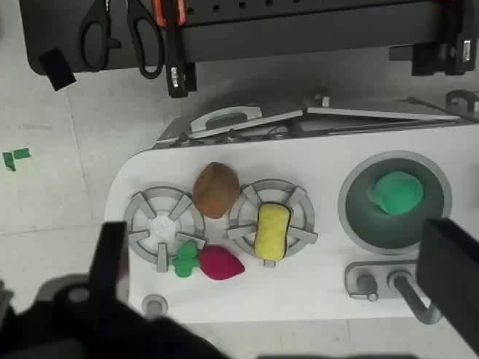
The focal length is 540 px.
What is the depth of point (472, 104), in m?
0.825
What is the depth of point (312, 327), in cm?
136.5
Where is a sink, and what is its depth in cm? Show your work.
Location: (394, 243)
Edges: (353, 240), (431, 160)
Size in pixels = √((431 - 353)² + (240 - 160)²) = 112 px
True size ≈ 16.3 cm
Distance from the camera = focal length × true size / size in pixels = 540 × 16.3 / 112 = 78.6 cm
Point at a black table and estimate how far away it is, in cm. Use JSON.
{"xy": [283, 42], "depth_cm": 67.4}
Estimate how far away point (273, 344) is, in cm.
139.0
